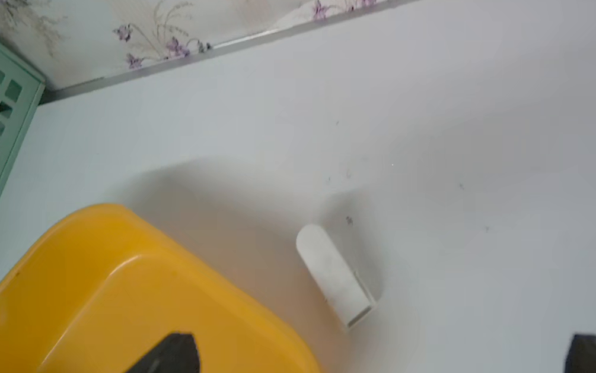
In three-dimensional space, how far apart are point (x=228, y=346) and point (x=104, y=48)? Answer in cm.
approx. 35.4 cm
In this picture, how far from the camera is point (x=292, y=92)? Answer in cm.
approx. 38.9 cm
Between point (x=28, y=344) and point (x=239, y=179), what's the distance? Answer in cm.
approx. 18.0 cm
